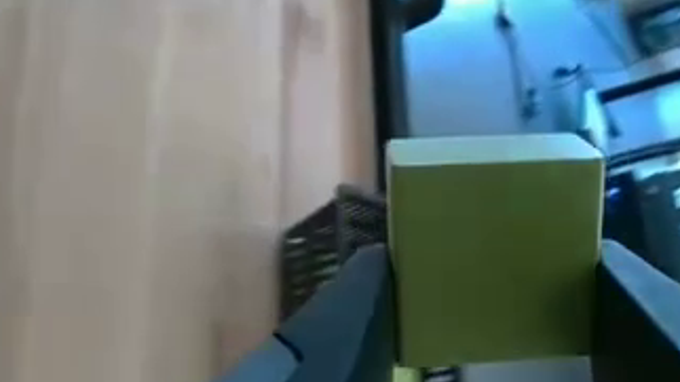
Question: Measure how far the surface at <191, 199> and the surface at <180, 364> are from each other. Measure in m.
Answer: ~0.079 m.

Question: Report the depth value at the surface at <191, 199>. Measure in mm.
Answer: ~352 mm.

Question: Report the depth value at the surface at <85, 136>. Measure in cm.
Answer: ~31.3 cm.

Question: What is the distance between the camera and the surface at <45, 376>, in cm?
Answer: ~27.5 cm.

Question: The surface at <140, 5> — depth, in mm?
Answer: ~356 mm.

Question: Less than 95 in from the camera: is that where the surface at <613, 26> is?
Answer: No.

